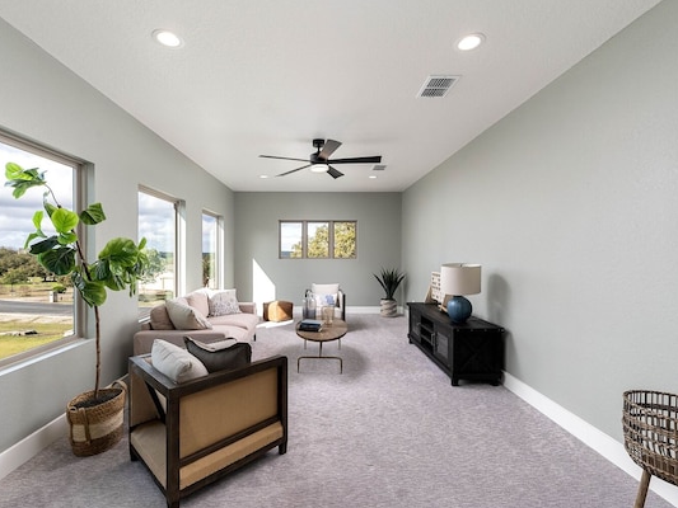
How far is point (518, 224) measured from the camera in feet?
10.8

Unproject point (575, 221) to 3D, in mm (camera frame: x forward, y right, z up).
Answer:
(2590, 1806, 245)

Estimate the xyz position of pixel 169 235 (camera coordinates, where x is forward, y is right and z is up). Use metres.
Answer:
(4.35, -2.42, 0.26)

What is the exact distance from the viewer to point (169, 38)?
2.04m

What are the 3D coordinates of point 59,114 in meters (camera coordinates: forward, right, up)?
(2.27, -2.13, 1.05)

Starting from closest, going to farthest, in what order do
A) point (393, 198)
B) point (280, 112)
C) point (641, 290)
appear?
point (641, 290) → point (280, 112) → point (393, 198)

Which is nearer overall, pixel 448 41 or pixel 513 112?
pixel 448 41

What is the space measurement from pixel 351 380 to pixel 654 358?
2.41m

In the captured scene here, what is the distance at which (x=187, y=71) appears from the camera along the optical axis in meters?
2.43

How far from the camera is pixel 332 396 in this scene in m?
3.07

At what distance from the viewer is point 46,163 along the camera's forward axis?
236 centimetres

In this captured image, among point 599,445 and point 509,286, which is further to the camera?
point 509,286

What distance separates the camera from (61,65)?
2277mm

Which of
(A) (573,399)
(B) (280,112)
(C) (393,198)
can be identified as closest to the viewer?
(A) (573,399)

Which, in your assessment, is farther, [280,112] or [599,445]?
[280,112]

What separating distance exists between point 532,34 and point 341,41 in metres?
1.24

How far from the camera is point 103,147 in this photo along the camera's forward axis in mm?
2768

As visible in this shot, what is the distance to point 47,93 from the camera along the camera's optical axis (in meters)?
2.16

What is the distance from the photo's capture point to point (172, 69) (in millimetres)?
2392

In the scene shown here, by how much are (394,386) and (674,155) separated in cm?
275

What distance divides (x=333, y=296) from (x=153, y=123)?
13.3ft

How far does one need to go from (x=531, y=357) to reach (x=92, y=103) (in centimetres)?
455

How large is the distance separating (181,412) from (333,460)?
42.7 inches
